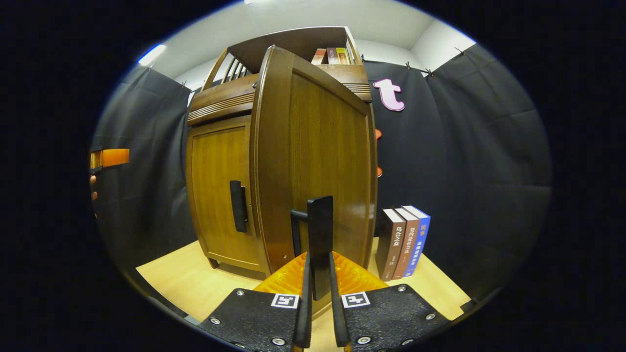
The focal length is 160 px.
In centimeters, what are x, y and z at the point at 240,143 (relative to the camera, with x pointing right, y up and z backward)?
(-19.8, 11.0, -37.6)

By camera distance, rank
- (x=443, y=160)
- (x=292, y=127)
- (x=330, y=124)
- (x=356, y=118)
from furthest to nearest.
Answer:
(x=443, y=160)
(x=356, y=118)
(x=330, y=124)
(x=292, y=127)

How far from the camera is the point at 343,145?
0.843 feet

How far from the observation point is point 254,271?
1.686ft

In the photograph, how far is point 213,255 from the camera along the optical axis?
0.442m

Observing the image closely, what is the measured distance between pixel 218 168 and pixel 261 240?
34.9 centimetres

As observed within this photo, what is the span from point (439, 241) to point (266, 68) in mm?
1325

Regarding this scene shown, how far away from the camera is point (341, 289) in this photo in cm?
8.0

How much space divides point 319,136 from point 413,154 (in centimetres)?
88.6

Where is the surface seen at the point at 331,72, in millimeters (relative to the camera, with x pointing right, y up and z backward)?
(46, 325, -326)

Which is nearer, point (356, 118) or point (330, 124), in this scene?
point (330, 124)

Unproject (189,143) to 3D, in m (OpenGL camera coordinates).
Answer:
(-0.424, 0.137, -0.396)

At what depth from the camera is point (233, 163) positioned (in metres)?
0.384

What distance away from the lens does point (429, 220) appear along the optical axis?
37.9cm

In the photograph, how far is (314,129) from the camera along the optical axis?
0.199 m

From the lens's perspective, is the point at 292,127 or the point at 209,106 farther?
the point at 209,106

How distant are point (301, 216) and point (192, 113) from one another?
544 mm

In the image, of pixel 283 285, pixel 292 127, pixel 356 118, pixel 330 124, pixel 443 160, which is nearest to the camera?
pixel 283 285

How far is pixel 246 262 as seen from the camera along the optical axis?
0.420m

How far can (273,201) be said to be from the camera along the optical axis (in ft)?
0.499

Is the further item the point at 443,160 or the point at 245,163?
the point at 443,160

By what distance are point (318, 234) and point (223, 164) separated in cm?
38.1

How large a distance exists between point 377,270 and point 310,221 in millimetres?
610
